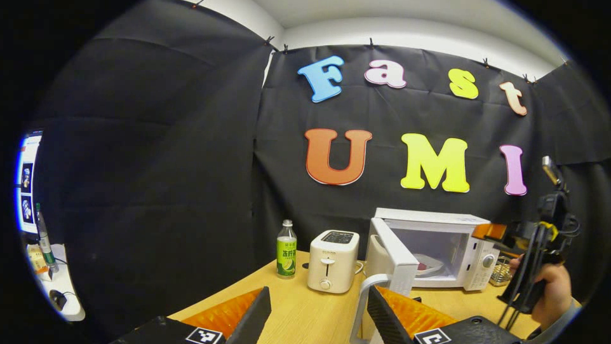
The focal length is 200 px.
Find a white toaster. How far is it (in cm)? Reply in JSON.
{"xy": [335, 245], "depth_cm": 49.8}
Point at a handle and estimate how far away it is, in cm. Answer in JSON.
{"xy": [355, 342], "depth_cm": 23.4}
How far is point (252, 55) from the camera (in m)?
0.762
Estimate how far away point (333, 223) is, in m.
0.908
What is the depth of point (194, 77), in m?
0.561
